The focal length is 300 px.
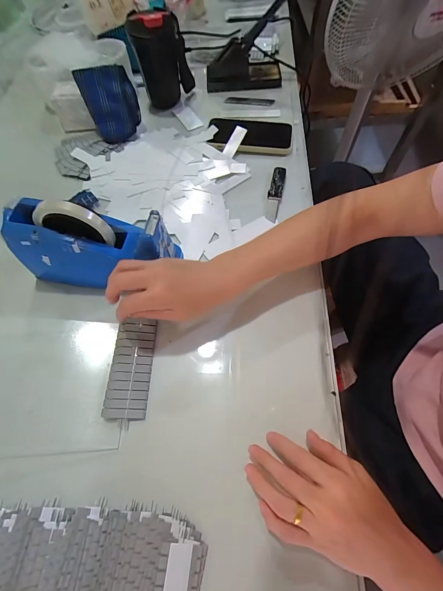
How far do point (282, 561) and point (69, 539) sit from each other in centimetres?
20.7

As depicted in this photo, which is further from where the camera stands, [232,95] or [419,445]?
[232,95]

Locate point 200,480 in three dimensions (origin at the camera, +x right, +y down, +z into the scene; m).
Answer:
(-0.023, 0.200, 0.315)

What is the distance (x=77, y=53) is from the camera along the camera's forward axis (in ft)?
1.896

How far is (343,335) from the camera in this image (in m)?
0.660

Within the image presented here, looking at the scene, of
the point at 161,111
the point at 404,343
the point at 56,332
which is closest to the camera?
the point at 56,332

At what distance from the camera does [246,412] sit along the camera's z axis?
1.148 ft

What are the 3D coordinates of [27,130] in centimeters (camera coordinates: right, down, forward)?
(-38.1, -32.2, 58.5)

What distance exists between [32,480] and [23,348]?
162mm

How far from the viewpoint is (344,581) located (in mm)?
265

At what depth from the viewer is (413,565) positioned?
9.72 inches

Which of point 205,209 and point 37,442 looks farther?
point 205,209

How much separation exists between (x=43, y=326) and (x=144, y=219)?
8.71 inches

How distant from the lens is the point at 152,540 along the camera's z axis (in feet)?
0.905

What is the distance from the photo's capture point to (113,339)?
38.2 cm

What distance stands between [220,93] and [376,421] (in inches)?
28.05

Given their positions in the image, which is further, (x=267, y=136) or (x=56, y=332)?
(x=267, y=136)

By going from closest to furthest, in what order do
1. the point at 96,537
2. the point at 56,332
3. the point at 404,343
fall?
the point at 96,537
the point at 56,332
the point at 404,343

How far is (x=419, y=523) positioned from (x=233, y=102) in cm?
76.9

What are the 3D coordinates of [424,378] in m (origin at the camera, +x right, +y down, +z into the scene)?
(0.262, 0.108, 0.381)

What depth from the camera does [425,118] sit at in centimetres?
131.1

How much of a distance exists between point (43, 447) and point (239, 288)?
289 mm

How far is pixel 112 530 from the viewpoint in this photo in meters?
0.277
